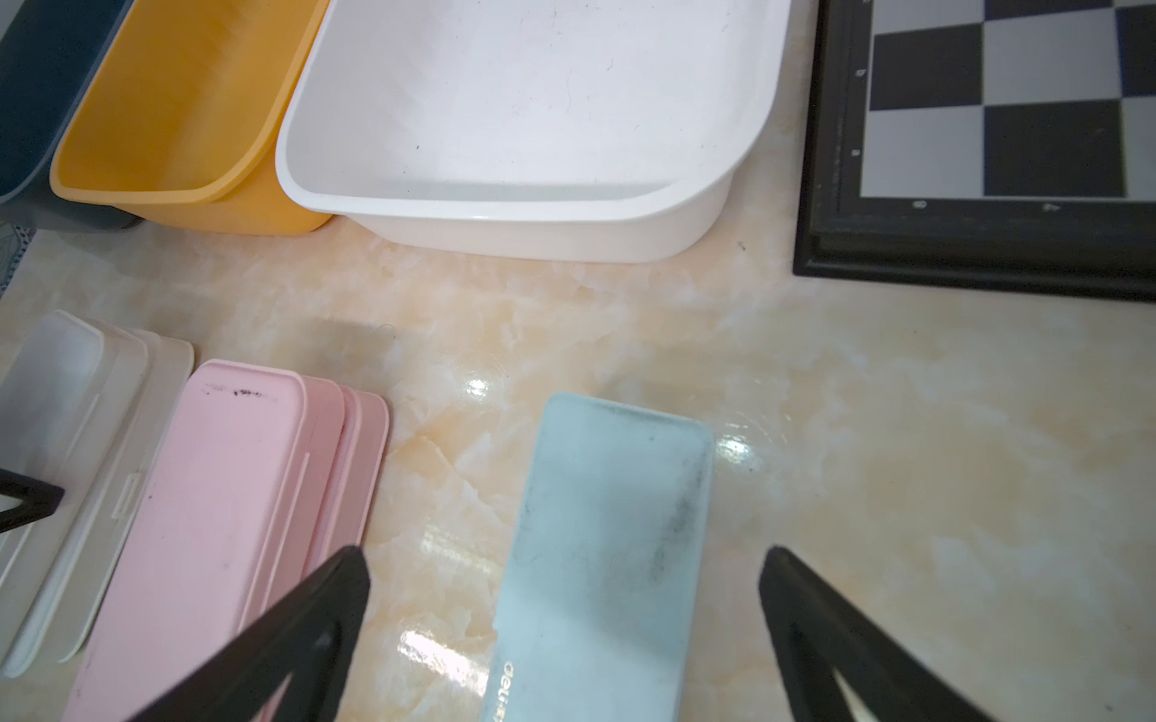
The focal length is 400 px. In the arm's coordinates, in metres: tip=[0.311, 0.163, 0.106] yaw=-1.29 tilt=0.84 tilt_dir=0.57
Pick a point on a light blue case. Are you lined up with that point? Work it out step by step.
Light blue case: at (596, 600)
Where the gripper would land if lowered vertically: (608, 554)
Gap right in the image ≈ -0.005 m
Gap up in the image ≈ -0.013 m
Image right, in the arm's axes = (cos(yaw), sin(yaw)) = (cos(-1.29), sin(-1.29)) = (0.277, -0.961)
Image up, in the arm's axes = (-sin(yaw), cos(yaw)) = (0.961, 0.277)
Move = gap right × image right + gap up × image up = -0.005 × (0.277, -0.961) + (-0.013) × (0.961, 0.277) = (-0.014, 0.001) m
New position = tip + move = (0.311, 0.163) + (-0.014, 0.001) = (0.297, 0.164) m
Distance to move = √((-0.014)² + 0.001²) = 0.014 m
Lined up (within 0.02 m)? 0.014 < 0.02, so yes
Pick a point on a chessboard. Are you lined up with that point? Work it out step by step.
Chessboard: at (981, 169)
Where the gripper would land if lowered vertically: (608, 554)
Gap right in the image ≈ 0.137 m
Gap up in the image ≈ 0.121 m
Image right, in the arm's axes = (cos(yaw), sin(yaw)) = (cos(-1.29), sin(-1.29)) = (0.277, -0.961)
Image up, in the arm's axes = (-sin(yaw), cos(yaw)) = (0.961, 0.277)
Move = gap right × image right + gap up × image up = 0.137 × (0.277, -0.961) + 0.121 × (0.961, 0.277) = (0.154, -0.098) m
New position = tip + move = (0.311, 0.163) + (0.154, -0.098) = (0.465, 0.065) m
Distance to move = √(0.154² + (-0.098)²) = 0.183 m
Lined up (within 0.02 m)? 0.183 ≥ 0.02, so no
